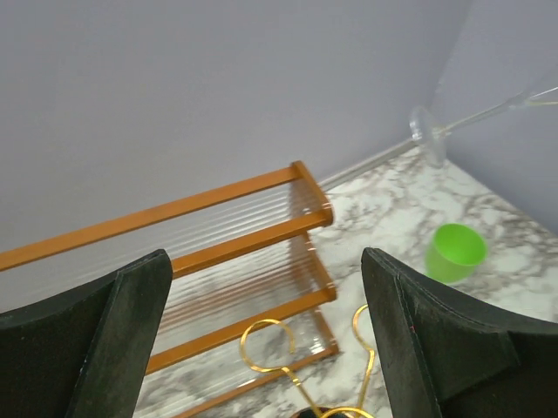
<question>how far away is the surface at (357, 27) from the camera in this shot
(in cm) No need to be exact. Don't use digits.</question>
<answer>Sixty-one centimetres</answer>
<question>Compute the depth of the surface at (91, 240) in camera coordinates. (in cm) No need to be exact. Don't use digits.</question>
<answer>Forty centimetres</answer>
<question>the surface at (432, 28) further than 160 centimetres from cam
Reply YES or NO.</question>
<answer>NO</answer>
<question>Is the surface at (317, 191) farther from the camera than the surface at (88, 293), or is it the other way around?</question>
<answer>The surface at (317, 191)</answer>
<question>Can you measure the surface at (432, 28) to the surface at (88, 293)? (in cm) No need to be exact. Don't use digits.</question>
<answer>Eighty-four centimetres</answer>
<question>From the camera's point of view, which is nearer: the surface at (404, 381) or the surface at (340, 27)?</question>
<answer>The surface at (404, 381)</answer>
